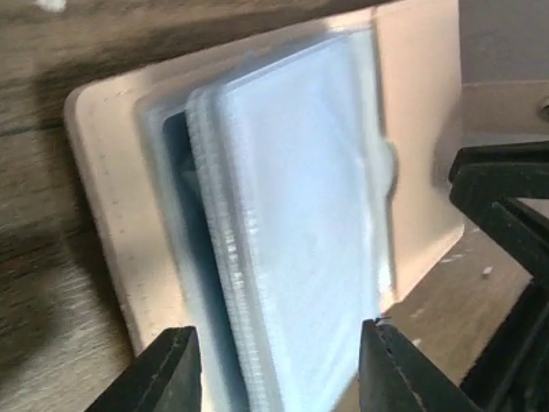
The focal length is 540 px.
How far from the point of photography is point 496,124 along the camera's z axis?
0.697ft

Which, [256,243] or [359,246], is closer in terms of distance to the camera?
[256,243]

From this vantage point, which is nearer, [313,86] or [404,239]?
[313,86]

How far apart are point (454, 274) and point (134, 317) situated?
190 millimetres

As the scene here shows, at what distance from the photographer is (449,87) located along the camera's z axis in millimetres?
202

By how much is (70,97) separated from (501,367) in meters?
0.33

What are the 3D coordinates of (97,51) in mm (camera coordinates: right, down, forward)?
(-33, -29, 99)

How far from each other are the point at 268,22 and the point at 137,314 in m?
0.08

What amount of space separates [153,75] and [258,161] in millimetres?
27

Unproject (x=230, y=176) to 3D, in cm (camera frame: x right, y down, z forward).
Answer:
(-0.9, -0.6, 10.6)

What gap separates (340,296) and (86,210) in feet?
0.24

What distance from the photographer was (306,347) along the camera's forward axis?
134 mm

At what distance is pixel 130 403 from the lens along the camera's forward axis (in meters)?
0.07

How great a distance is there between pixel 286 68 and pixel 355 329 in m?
0.08

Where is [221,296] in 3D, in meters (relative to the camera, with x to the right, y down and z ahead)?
(-0.012, 0.020, 0.122)

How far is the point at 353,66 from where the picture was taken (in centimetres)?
14.4

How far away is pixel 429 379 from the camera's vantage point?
0.235 feet

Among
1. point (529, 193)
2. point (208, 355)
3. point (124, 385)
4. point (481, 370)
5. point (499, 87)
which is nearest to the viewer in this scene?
point (124, 385)

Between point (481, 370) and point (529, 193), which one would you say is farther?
point (481, 370)

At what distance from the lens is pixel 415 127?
0.602 ft

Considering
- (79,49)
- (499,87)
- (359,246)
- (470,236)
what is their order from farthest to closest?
(470,236)
(499,87)
(359,246)
(79,49)

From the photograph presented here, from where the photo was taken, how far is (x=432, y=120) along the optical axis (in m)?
0.19

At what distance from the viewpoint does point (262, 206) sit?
0.11m
